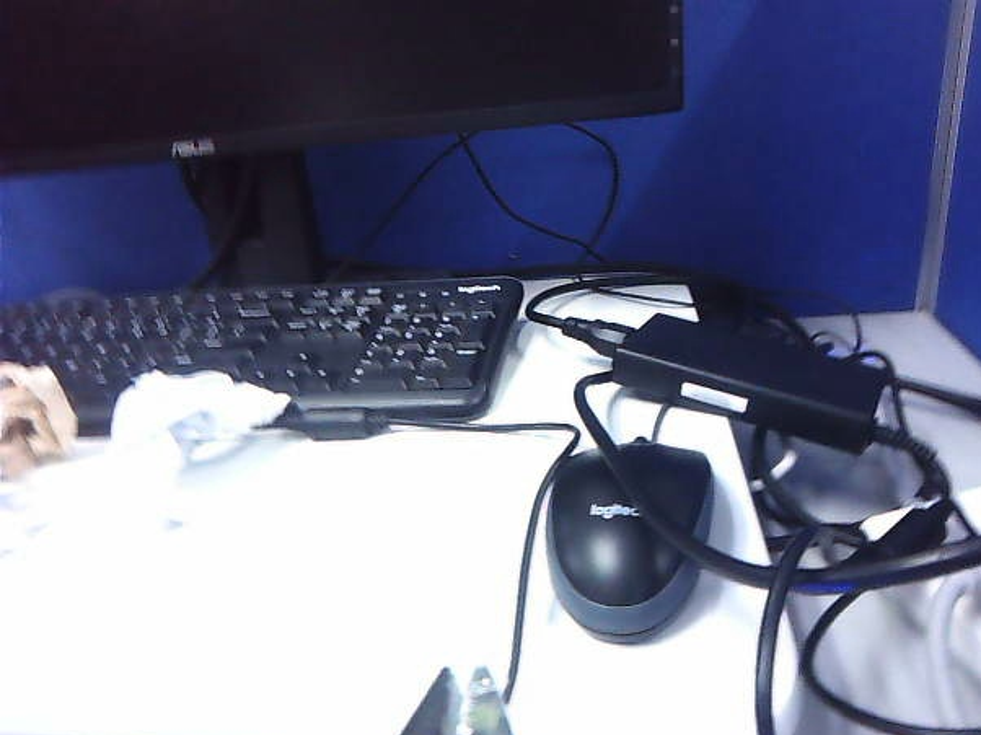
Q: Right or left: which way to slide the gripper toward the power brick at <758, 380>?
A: Right
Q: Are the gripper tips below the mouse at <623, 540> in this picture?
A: Yes
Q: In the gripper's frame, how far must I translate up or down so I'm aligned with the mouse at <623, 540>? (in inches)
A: Down: 3.8 inches
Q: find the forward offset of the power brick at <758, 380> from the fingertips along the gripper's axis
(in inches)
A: 10.2 inches
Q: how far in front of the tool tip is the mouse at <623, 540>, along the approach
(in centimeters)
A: 12.9 centimeters
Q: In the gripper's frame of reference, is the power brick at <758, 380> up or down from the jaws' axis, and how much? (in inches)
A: Down: 4.3 inches
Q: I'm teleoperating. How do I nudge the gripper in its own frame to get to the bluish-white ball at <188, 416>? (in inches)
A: Left: 6.8 inches, down: 5.1 inches and forward: 9.9 inches
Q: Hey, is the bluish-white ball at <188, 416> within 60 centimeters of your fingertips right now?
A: Yes
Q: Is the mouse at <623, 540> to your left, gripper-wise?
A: No
